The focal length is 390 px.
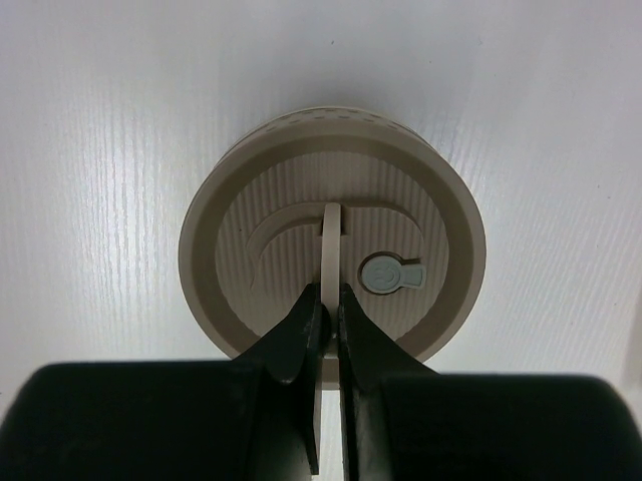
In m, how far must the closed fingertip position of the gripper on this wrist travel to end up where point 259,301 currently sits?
0.027

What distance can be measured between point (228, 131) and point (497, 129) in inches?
5.14

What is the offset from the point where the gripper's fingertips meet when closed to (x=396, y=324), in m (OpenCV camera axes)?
(0.027, 0.014, 0.005)

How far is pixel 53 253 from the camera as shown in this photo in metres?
0.207

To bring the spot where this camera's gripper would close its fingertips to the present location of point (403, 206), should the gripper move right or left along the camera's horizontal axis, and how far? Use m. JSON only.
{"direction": "right", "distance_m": 0.025}

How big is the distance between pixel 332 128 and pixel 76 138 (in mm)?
138

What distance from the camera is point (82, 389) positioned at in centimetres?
3.4

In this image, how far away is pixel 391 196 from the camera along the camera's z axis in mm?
131

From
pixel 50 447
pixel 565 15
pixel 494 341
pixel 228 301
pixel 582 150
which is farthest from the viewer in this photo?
pixel 494 341

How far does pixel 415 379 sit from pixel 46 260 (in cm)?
23.6

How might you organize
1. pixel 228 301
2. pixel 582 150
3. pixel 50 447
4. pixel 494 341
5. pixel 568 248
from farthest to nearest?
pixel 494 341 > pixel 568 248 > pixel 582 150 > pixel 228 301 > pixel 50 447

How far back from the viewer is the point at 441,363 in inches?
9.54

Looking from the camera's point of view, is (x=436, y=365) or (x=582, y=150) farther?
(x=436, y=365)

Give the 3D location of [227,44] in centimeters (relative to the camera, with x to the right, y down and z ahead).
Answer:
(-4.4, -8.7, 17.3)

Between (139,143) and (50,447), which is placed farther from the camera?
(139,143)

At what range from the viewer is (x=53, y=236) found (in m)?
0.204

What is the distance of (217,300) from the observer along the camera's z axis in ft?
0.494

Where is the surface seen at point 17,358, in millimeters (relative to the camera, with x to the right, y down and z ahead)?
(-185, 70, 232)

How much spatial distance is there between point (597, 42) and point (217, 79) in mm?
175

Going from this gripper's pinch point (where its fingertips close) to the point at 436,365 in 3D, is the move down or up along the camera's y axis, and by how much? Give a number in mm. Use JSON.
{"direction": "down", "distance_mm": 58}

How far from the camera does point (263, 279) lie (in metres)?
0.145

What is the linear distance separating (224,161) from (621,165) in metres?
0.200

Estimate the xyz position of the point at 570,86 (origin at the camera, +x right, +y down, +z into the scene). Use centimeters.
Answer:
(11.6, -7.3, 18.4)

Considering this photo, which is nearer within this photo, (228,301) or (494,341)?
(228,301)

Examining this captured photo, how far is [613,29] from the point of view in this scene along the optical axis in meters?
0.175

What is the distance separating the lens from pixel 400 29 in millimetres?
173

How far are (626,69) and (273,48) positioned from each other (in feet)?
0.541
